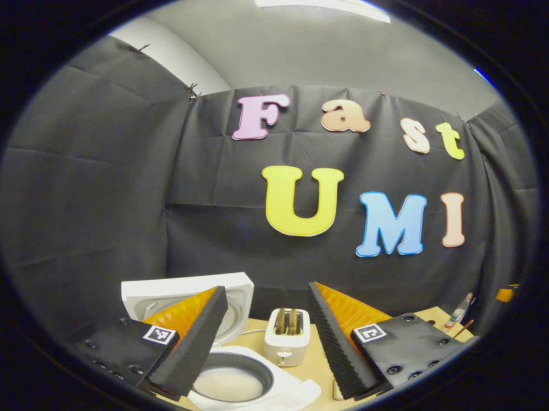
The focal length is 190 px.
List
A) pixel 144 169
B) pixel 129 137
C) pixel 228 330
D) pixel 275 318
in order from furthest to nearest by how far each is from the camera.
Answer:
pixel 144 169 > pixel 129 137 > pixel 275 318 > pixel 228 330

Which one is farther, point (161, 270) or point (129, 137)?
point (161, 270)

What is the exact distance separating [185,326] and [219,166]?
2.799 ft

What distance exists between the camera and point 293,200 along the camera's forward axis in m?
0.786

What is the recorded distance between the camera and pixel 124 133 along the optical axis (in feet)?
1.779

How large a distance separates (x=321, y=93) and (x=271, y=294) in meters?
1.229

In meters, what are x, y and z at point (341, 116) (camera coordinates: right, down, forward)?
(0.347, -0.521, 0.789)

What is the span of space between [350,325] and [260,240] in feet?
2.359

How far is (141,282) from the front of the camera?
0.683 feet

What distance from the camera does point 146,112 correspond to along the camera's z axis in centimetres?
63.1

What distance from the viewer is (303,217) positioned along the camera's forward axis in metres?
0.773

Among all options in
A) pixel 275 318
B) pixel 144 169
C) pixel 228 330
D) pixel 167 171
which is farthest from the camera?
pixel 167 171

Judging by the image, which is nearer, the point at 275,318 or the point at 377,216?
the point at 275,318

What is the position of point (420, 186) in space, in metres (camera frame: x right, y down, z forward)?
(0.713, -0.106, 0.673)

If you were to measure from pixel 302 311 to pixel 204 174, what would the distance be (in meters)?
0.817

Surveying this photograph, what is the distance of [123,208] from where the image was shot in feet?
1.902

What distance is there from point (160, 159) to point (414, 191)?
4.165ft

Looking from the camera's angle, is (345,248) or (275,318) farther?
(345,248)

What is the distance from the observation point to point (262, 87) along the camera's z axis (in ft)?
2.973

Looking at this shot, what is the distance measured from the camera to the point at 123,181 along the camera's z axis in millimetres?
579

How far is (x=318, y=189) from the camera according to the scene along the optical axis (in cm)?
77.6

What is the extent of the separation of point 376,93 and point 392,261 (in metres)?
1.027

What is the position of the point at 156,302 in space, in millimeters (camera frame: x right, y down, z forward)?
(-185, 174, 204)
